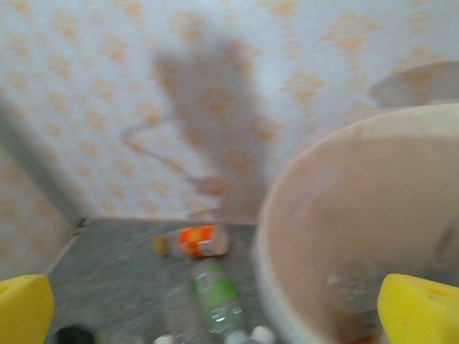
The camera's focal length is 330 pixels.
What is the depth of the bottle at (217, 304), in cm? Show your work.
Physical span ≈ 5.4 cm
Endpoints: (203, 310), (236, 298)
Span in the image = √((236 − 203)² + (310 − 298)²) = 35 px
Distance = focal length × physical span ÷ span in the image = 330 × 5.4 ÷ 35 = 50.9 cm
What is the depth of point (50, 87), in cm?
66.0
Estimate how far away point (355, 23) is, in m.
0.39
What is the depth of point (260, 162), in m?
0.58
